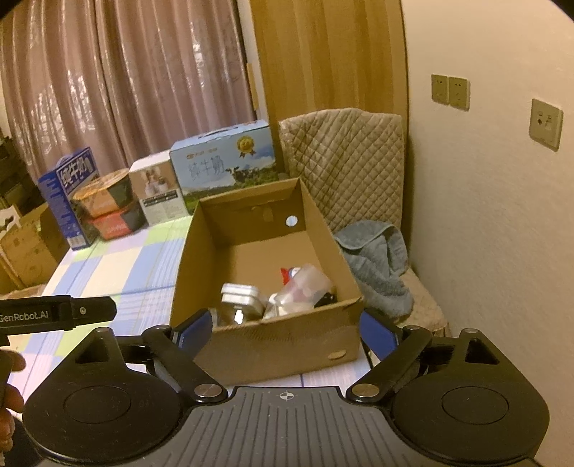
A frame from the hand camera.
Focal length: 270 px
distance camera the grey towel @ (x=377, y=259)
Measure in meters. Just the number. 0.839
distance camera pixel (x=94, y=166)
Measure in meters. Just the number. 0.741
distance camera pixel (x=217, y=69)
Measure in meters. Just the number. 1.301
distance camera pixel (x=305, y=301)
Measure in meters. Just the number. 0.386
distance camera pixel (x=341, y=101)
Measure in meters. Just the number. 0.768
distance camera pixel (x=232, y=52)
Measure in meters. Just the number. 1.238
